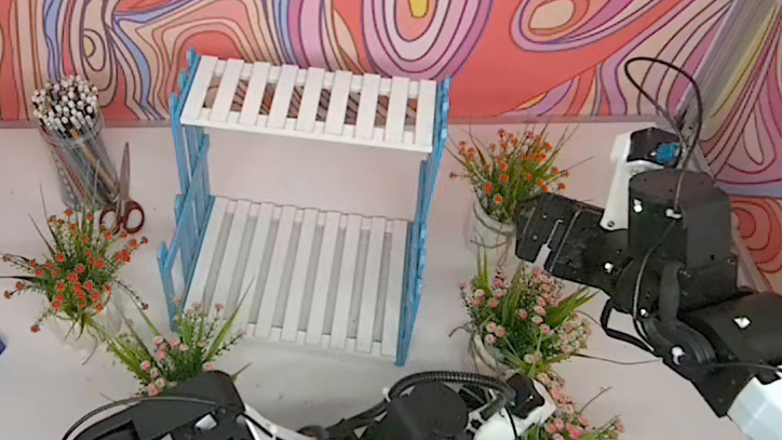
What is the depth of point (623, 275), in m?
0.633
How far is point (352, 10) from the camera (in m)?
1.126
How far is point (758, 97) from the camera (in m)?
1.117
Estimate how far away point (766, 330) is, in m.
0.531
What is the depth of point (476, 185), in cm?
102.0
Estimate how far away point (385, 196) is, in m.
1.139
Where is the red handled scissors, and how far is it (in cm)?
(126, 215), 111.1 cm
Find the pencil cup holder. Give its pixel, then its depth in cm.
(65, 108), 98.6 cm
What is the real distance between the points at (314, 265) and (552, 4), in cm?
50.6
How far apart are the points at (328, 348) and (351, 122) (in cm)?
29.1
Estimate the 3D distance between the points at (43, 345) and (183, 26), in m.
0.484
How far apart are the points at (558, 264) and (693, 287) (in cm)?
13.7
